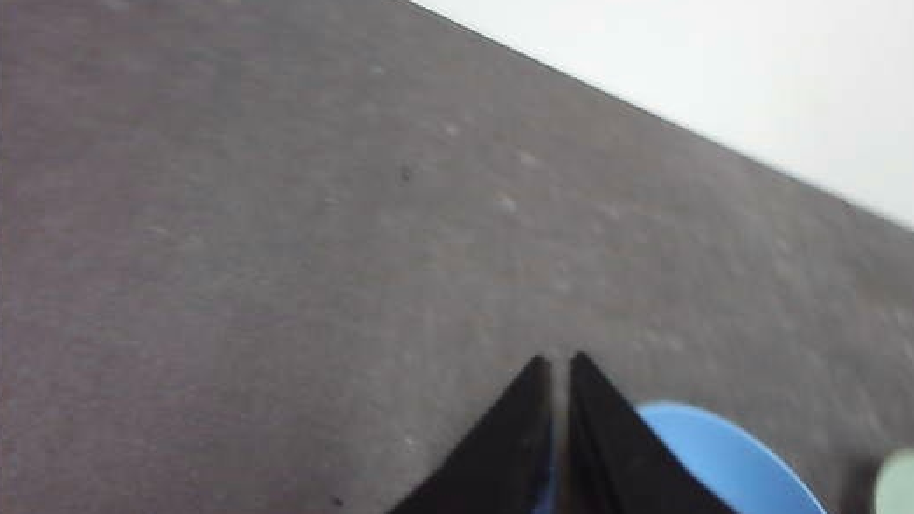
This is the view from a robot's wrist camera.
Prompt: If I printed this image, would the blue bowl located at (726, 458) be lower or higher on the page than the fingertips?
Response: Lower.

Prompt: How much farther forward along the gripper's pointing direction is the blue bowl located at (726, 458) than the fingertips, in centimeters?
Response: 22.4 centimeters.

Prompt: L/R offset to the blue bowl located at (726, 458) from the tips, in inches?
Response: 3.2 inches right.

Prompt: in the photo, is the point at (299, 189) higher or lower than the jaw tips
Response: Higher.

